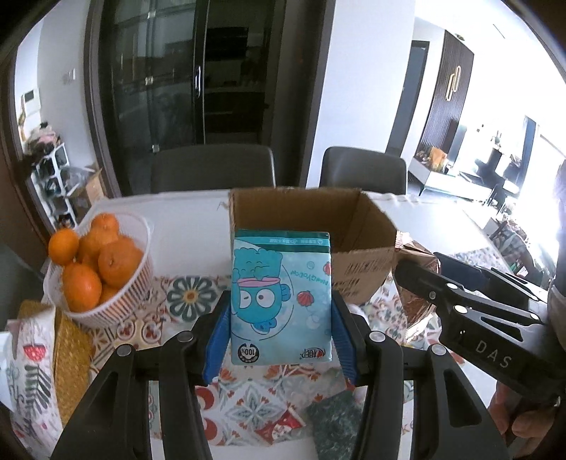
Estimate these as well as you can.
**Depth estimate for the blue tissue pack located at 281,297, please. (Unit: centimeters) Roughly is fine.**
Approx. 10 cm.

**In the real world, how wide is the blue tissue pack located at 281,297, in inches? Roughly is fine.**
Approx. 2 in.

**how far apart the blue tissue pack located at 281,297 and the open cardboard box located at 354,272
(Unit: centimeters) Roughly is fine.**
Approx. 20 cm.

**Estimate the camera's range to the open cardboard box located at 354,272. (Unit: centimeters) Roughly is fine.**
Approx. 28 cm.

